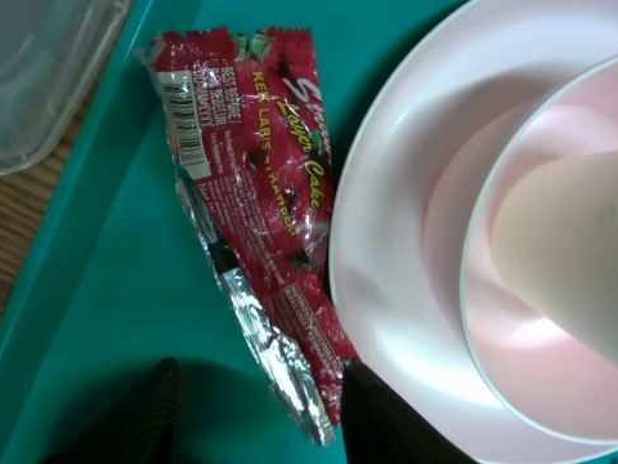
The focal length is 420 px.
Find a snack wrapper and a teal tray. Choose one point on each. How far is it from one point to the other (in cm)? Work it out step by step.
Snack wrapper: pixel (236, 83), depth ≈ 13.2 cm
Teal tray: pixel (116, 307), depth ≈ 16.0 cm
Offset across the image ≈ 9.0 cm
Depth offset = 16.0 - 13.2 = 2.8 cm
Total distance = √(offset across the image² + depth offset²) = √(9.0² + 2.8²) = 9.4 cm
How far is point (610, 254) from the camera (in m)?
0.102
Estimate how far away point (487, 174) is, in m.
0.112
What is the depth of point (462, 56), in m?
0.140
